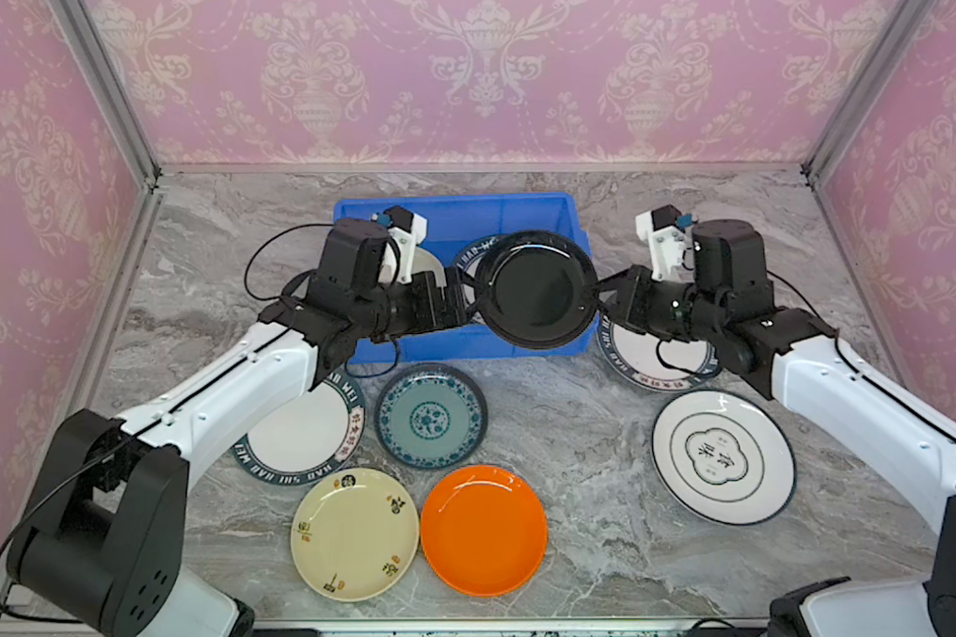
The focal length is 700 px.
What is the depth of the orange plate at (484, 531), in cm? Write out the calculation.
Actual span ≈ 14.8 cm
Edge pixels: (438, 485), (530, 577)
Span in pixels = √((530 - 438)² + (577 - 485)²) = 130 px
Depth = focal length × actual span / span in pixels = 700 × 14.8 / 130 = 79.7 cm
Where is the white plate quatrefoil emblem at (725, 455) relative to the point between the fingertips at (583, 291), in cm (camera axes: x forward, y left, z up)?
4.6, -19.2, -21.6
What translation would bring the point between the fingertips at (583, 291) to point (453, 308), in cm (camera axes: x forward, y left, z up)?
-9.1, 16.1, -1.1
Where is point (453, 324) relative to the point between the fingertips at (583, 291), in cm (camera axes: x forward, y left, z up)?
-9.1, 16.1, -2.9
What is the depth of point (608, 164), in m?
1.276
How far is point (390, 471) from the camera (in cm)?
89.5
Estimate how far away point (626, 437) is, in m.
0.922
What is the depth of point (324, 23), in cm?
105.1
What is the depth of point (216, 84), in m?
1.138
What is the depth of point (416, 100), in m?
1.157
